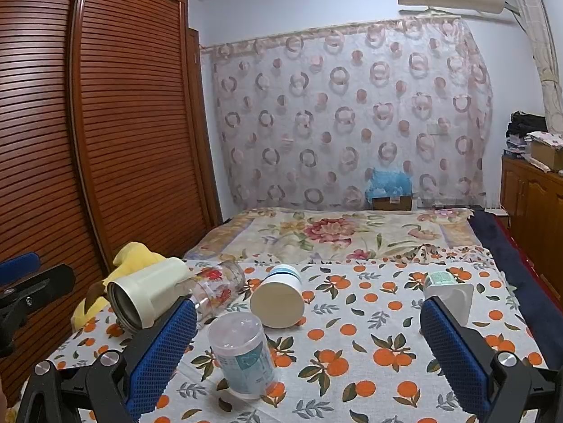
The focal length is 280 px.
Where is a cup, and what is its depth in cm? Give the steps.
Pixel: (276, 302)
Edges: (262, 282), (302, 315)
Size in the image = √((302 − 262)² + (315 − 282)²) = 52 px
Physical size ≈ 6.7 cm
Depth = focal length × physical size / size in the image = 280 × 6.7 / 52 = 36.1 cm
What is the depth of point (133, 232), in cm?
98.3
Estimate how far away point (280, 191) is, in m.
2.404
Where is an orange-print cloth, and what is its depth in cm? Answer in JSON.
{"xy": [363, 420], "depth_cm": 20.9}
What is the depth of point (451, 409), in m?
0.196
